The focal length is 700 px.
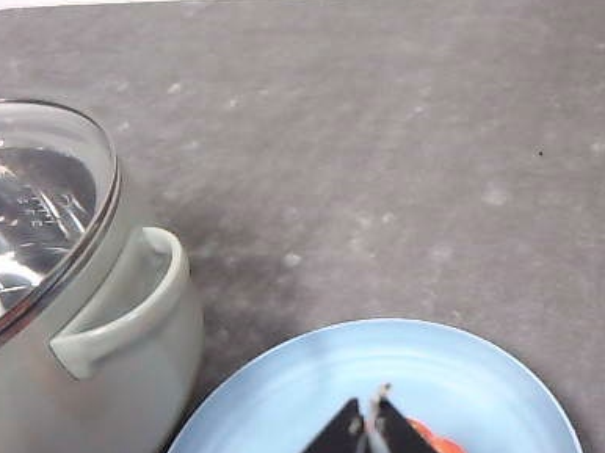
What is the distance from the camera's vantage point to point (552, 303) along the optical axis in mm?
393

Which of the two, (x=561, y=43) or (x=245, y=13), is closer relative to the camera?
(x=561, y=43)

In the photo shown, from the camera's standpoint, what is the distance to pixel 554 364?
14.23 inches

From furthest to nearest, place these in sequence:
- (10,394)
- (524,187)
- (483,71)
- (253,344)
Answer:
1. (483,71)
2. (524,187)
3. (253,344)
4. (10,394)

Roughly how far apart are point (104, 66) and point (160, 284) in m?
0.56

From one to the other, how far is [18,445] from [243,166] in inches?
12.92

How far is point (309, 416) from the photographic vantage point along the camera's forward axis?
14.72 inches

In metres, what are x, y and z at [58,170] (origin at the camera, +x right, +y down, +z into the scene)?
(-0.136, -0.031, 0.416)

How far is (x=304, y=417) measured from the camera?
1.225 feet

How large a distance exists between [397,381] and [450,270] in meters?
0.09

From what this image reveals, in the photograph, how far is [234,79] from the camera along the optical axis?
2.310 ft

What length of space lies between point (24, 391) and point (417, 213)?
28.3 centimetres

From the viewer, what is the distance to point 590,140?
1.636ft

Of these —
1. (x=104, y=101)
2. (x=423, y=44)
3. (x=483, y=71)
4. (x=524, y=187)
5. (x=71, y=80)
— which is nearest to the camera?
(x=524, y=187)

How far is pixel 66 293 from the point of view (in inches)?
11.65

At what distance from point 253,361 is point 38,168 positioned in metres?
0.17

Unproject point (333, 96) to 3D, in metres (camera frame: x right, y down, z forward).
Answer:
(0.027, -0.115, 0.635)

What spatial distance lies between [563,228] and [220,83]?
387mm

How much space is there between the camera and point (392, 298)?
0.43 m

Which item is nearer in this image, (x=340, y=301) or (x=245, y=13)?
(x=340, y=301)

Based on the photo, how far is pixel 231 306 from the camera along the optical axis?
1.504 feet

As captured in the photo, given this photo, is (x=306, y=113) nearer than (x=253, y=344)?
No

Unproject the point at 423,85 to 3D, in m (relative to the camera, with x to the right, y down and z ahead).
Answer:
(0.105, -0.121, 0.612)
